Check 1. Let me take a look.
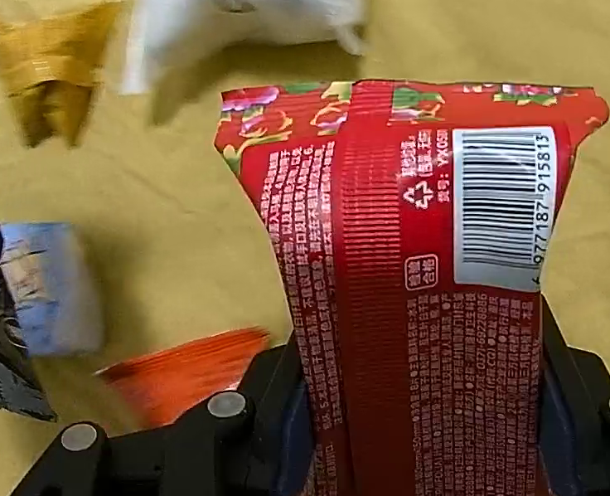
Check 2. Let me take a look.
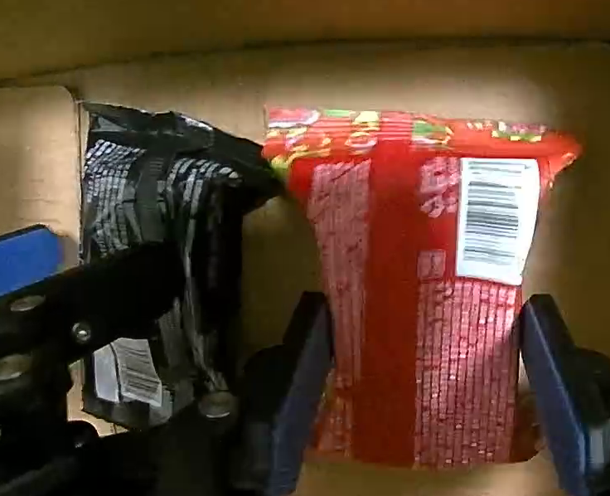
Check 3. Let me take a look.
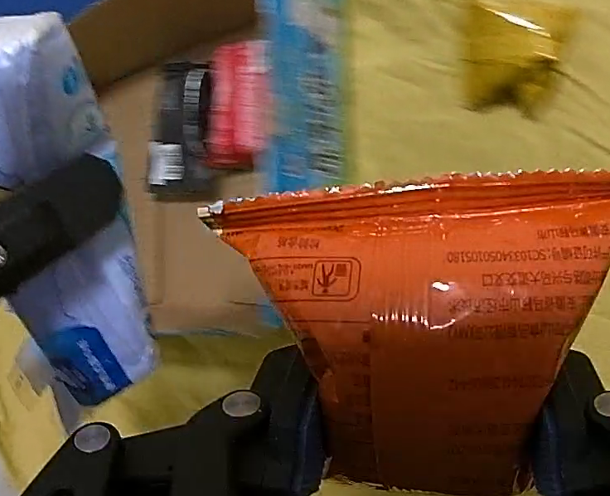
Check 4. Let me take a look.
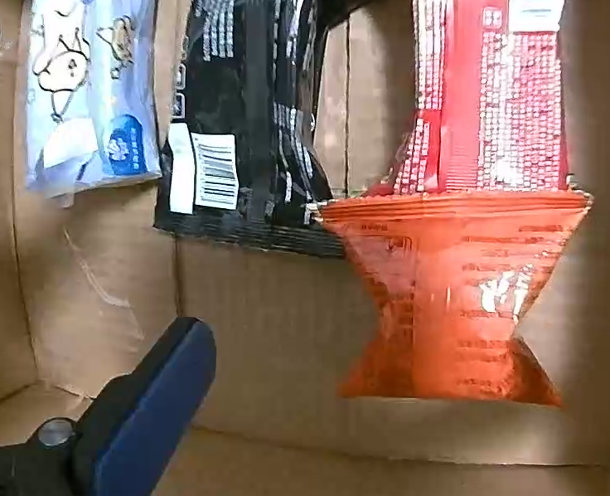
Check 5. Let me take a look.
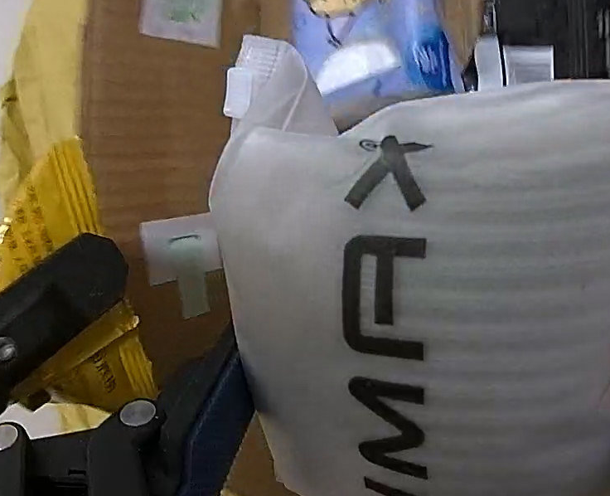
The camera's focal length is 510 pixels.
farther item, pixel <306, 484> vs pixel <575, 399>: pixel <306, 484>
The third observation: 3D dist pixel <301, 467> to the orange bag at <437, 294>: 35 mm
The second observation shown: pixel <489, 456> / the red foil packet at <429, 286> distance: 48 mm
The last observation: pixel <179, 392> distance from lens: 95 mm
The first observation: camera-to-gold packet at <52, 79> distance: 234 mm
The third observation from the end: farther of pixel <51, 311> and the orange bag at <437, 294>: pixel <51, 311>
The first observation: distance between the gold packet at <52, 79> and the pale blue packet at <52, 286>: 106 mm
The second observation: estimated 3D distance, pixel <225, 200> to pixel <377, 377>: 61 mm
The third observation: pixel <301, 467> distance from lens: 76 mm
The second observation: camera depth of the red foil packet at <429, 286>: 114 mm
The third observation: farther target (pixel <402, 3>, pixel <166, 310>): pixel <166, 310>
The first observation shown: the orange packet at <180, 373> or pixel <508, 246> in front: pixel <508, 246>
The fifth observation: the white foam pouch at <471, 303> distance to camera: 71 mm
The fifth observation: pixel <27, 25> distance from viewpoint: 448 mm
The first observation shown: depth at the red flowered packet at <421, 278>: 84 mm
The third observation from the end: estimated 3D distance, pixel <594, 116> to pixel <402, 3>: 167 mm
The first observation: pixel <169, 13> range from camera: 187 mm
